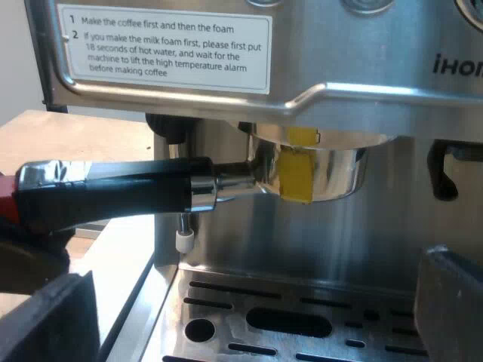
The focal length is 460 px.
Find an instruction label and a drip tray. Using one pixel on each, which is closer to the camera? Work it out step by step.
Instruction label: at (166, 49), depth ≈ 15.3 cm
Drip tray: at (302, 317), depth ≈ 30.8 cm
Depths: 15.3 < 30.8
Closer to the camera: instruction label
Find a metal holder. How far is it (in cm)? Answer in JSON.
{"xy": [324, 170], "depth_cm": 21.7}
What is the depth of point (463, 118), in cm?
15.0
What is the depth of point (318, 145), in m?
0.18
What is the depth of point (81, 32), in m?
0.16
